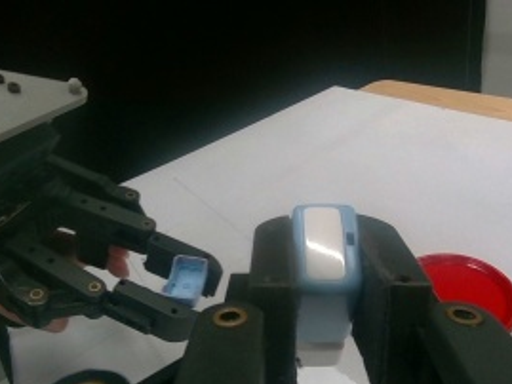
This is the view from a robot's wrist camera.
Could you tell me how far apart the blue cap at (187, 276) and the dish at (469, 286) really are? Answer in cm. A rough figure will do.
17 centimetres
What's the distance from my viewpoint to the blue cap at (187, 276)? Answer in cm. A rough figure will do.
19 centimetres
